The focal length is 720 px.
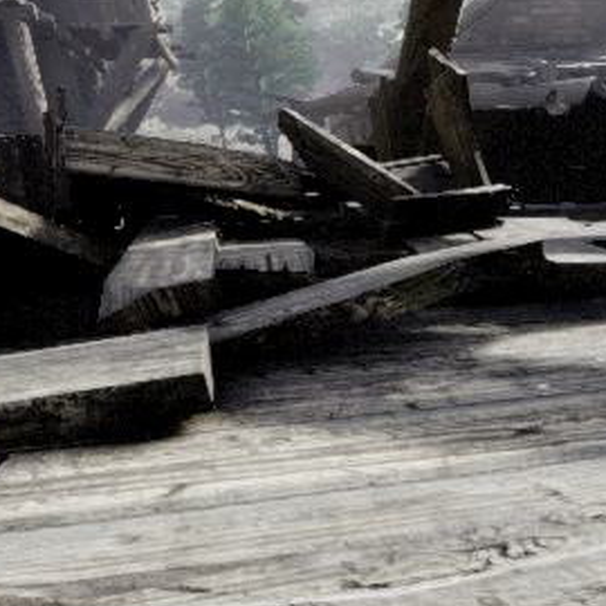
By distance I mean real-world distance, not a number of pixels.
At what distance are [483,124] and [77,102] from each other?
46.8 ft

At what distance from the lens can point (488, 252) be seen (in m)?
2.39

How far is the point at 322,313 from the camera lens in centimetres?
227

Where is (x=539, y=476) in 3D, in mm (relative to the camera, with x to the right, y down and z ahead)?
(439, 322, 1248)

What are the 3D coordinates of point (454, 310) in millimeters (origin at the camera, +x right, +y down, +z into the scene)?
(624, 36, 2861)

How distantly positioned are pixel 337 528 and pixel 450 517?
7.3 inches

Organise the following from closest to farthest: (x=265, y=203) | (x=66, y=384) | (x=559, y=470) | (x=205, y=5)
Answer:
(x=559, y=470)
(x=66, y=384)
(x=265, y=203)
(x=205, y=5)

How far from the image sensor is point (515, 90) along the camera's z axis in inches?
639

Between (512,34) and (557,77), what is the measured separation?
2636 mm

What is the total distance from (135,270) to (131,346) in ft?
2.99

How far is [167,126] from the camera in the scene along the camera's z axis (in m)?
79.4

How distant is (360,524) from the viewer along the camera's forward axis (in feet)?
3.78

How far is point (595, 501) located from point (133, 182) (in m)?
2.90

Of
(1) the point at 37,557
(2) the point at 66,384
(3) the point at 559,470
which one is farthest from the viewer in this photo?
(2) the point at 66,384

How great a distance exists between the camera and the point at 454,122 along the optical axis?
423cm

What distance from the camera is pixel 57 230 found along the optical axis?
9.36 feet

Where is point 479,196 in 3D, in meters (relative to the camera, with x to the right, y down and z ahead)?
(0.90, -0.53, 3.57)

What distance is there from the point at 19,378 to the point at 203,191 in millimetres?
1984

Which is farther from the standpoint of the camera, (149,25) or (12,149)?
(149,25)

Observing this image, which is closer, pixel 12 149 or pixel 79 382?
pixel 79 382

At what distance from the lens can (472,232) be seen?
11.6 feet

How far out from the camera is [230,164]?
3742 mm

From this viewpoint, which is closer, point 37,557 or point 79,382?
point 37,557
